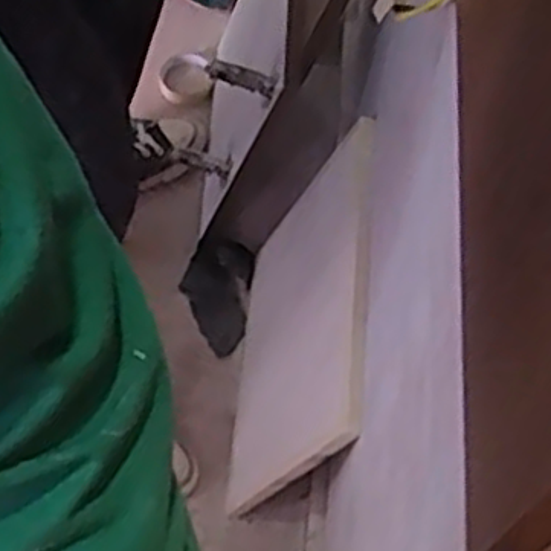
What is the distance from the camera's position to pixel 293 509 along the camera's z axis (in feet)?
3.968

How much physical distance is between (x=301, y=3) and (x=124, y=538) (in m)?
1.172

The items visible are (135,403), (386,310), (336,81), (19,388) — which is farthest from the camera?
(336,81)

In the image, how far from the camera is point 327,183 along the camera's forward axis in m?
1.112

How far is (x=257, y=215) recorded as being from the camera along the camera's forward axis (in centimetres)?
138.2

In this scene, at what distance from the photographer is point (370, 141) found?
40.92 inches

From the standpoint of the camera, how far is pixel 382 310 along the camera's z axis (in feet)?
2.935

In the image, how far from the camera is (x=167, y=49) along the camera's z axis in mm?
1661

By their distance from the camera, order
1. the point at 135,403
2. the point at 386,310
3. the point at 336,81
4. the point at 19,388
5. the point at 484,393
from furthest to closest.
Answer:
1. the point at 336,81
2. the point at 386,310
3. the point at 484,393
4. the point at 135,403
5. the point at 19,388

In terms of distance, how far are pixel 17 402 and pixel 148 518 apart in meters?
0.052

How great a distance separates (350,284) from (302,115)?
0.665 metres

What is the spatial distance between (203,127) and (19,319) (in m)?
1.237

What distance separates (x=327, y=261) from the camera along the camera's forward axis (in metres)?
1.082

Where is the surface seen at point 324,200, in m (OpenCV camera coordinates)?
(0.055, -0.085, 1.119)

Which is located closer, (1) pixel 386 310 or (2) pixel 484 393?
(2) pixel 484 393

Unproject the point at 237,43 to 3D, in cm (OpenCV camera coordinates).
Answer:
(-6.2, -37.8, 158.5)

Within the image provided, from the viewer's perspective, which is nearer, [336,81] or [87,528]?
[87,528]

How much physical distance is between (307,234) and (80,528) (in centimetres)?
90.1

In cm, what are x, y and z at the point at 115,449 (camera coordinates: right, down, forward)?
(-4.4, 4.8, 27.2)

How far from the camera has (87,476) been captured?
0.877ft

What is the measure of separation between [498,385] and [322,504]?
771mm

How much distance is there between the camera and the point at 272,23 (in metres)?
1.500
